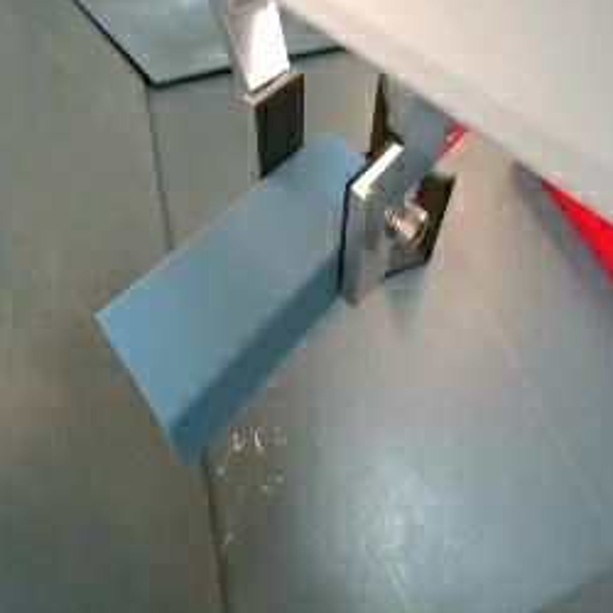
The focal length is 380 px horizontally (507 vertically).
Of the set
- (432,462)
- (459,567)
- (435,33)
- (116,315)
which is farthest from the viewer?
(432,462)

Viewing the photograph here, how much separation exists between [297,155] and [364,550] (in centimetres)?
19.2

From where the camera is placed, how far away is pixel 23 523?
17.0 cm

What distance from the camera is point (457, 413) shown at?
0.29 metres

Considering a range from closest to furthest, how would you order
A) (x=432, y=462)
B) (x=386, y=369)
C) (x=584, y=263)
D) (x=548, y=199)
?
(x=432, y=462), (x=386, y=369), (x=584, y=263), (x=548, y=199)

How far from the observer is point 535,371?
1.000 ft

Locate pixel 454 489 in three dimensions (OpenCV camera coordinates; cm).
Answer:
(10.2, 9.4, 26.3)

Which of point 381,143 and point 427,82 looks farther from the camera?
point 381,143

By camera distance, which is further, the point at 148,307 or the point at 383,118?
the point at 383,118

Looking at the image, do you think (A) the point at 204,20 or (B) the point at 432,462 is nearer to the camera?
(B) the point at 432,462

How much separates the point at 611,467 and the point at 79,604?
33.6 centimetres

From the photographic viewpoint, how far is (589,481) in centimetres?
26.8

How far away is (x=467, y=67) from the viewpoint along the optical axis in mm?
65

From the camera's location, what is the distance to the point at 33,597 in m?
0.16

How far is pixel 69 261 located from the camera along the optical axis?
257 mm

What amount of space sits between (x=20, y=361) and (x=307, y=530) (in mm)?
184

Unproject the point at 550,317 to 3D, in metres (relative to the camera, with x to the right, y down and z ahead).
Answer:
(0.209, 0.007, 0.329)

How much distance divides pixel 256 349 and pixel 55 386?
0.16 metres

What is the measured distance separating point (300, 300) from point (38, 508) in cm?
15.5

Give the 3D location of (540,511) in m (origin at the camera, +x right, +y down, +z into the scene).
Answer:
(0.158, 0.104, 0.258)

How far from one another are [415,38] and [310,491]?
0.760 ft

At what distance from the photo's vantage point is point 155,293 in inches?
4.52

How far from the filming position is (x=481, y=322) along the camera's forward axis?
32.5 centimetres
